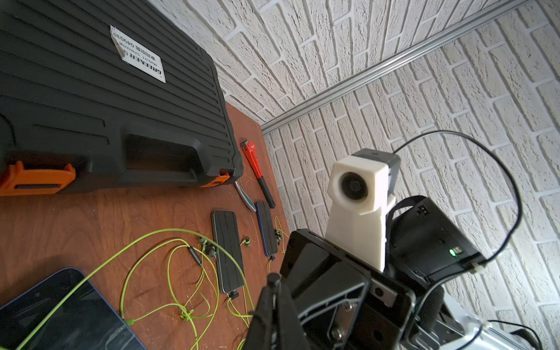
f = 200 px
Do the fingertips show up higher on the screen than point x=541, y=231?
No.
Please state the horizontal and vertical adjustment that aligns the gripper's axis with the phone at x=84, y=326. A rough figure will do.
You'd move 7 inches to the left and 4 inches down.
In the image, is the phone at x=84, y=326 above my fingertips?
No.
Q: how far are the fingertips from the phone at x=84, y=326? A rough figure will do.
About 8 inches straight-line.
